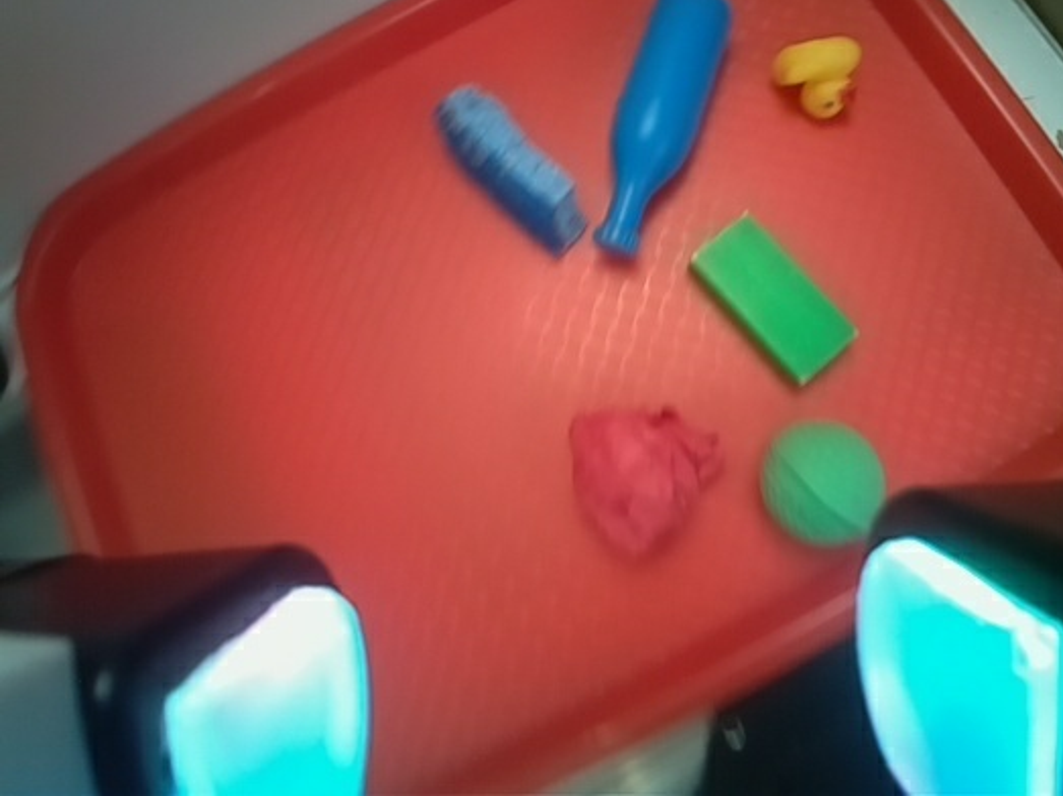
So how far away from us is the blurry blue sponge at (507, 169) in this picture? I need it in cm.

Roughly 26.7 cm.

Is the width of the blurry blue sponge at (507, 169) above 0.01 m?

Yes.

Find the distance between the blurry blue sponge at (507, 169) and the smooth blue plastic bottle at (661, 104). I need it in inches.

Roughly 2.6 in.

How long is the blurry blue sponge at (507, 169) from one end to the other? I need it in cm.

Roughly 8.1 cm.

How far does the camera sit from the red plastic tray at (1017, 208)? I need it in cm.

Roughly 26.9 cm.

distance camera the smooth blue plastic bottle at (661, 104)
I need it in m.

Roughly 0.263 m.

